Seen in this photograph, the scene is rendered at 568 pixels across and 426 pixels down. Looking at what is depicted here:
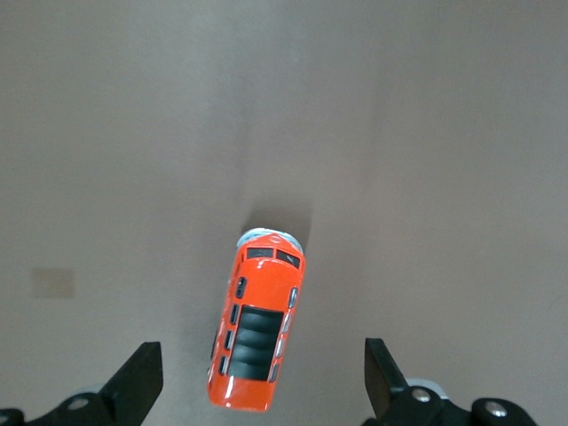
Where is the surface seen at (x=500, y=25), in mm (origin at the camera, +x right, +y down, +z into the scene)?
(166, -149, 265)

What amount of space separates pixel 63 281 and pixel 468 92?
1.130 ft

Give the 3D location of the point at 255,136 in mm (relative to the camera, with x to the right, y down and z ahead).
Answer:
(-24, -60, 257)

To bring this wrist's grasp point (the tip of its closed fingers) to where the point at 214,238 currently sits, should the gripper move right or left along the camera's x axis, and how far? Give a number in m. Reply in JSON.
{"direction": "left", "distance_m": 0.045}

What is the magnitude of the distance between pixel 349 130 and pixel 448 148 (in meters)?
0.08

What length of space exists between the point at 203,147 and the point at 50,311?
17.1cm

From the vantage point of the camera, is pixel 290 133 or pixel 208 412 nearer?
pixel 290 133

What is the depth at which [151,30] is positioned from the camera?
240mm

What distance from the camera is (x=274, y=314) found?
0.22m

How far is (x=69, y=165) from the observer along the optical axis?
0.25 m

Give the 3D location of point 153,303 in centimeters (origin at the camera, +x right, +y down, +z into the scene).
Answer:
(-10.3, 6.8, 26.6)

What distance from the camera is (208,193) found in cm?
25.9

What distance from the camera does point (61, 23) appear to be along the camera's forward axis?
23.4 centimetres

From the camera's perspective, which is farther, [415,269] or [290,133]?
[415,269]

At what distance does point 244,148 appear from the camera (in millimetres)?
258

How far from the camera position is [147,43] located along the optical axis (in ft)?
0.79

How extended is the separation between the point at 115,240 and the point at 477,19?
0.32 meters

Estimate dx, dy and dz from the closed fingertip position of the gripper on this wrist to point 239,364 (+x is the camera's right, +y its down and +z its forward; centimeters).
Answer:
(-2.1, 3.5, 6.2)

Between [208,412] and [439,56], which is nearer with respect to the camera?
[439,56]

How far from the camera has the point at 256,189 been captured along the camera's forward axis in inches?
10.35

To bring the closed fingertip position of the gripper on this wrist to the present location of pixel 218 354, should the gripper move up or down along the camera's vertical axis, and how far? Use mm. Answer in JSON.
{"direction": "down", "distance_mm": 31}

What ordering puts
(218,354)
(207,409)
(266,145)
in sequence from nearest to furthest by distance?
(218,354)
(266,145)
(207,409)

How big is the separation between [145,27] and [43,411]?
0.990ft

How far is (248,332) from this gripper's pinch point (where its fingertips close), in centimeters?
6.2

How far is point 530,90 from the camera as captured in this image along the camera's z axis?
0.901ft

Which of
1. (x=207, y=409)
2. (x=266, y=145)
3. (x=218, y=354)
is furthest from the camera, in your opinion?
(x=207, y=409)

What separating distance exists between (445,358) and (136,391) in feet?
0.88
